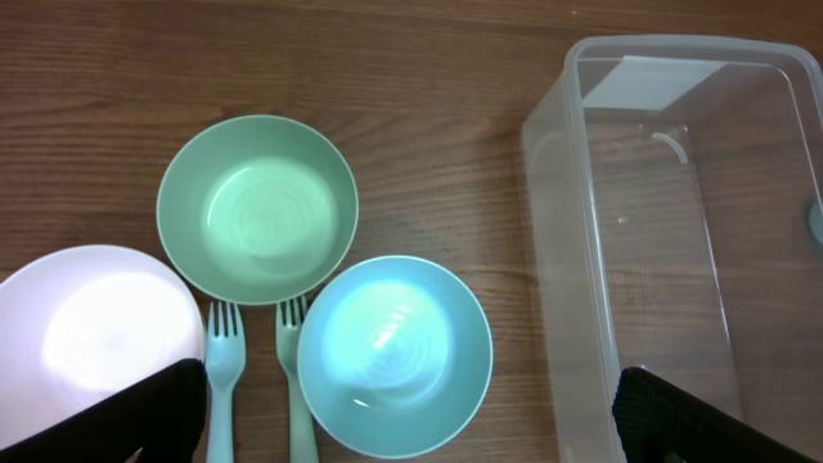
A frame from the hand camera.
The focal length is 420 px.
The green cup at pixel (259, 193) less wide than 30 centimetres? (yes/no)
Yes.
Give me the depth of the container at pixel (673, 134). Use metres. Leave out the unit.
0.371
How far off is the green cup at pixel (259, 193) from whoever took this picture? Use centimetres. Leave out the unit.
30.0
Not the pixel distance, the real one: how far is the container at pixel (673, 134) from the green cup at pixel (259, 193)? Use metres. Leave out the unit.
0.356
